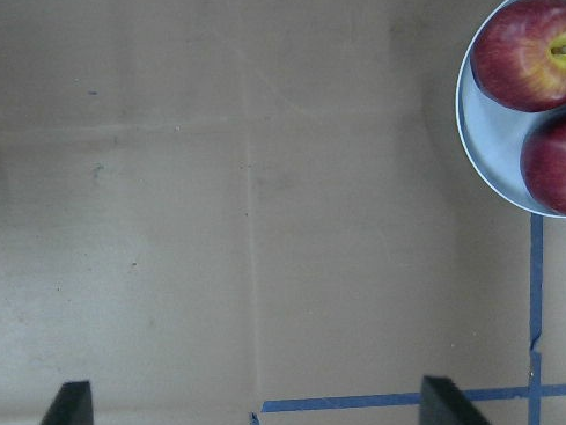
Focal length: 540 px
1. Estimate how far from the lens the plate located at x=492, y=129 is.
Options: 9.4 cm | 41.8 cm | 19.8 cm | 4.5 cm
41.8 cm
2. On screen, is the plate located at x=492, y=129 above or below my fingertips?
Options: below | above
above
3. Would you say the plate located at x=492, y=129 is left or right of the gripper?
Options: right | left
right
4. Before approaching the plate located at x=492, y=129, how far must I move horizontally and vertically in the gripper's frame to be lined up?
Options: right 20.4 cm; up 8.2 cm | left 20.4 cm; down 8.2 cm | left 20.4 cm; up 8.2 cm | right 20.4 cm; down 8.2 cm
right 20.4 cm; up 8.2 cm
